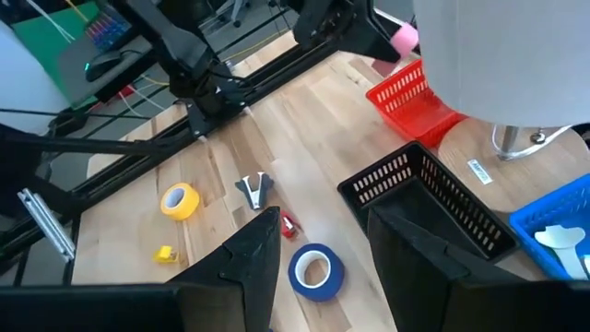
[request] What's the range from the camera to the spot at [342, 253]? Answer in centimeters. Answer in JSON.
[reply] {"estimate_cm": 36.4}
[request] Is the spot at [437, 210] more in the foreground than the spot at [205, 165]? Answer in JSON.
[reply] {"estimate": true}
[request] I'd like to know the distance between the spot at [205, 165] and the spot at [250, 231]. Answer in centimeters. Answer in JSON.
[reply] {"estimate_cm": 50.4}
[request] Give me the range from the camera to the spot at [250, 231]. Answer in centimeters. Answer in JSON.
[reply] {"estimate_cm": 8.2}
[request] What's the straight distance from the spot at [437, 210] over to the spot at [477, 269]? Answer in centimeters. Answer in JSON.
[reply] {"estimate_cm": 30.8}
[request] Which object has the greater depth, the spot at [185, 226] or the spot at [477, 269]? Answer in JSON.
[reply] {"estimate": "spot at [185, 226]"}
